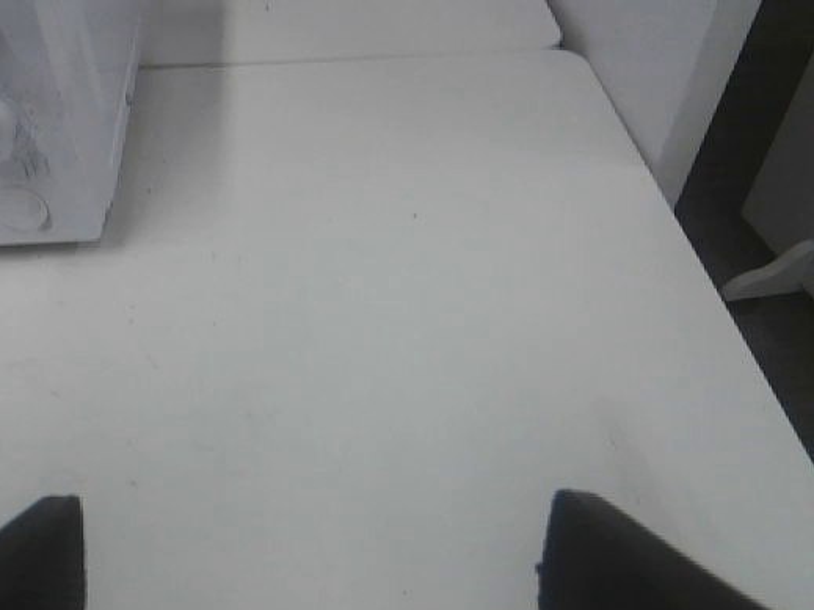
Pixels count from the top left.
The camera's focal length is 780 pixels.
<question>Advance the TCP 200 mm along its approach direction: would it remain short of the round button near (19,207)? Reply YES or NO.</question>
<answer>YES.</answer>
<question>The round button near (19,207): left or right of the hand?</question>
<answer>Left, no doubt.</answer>
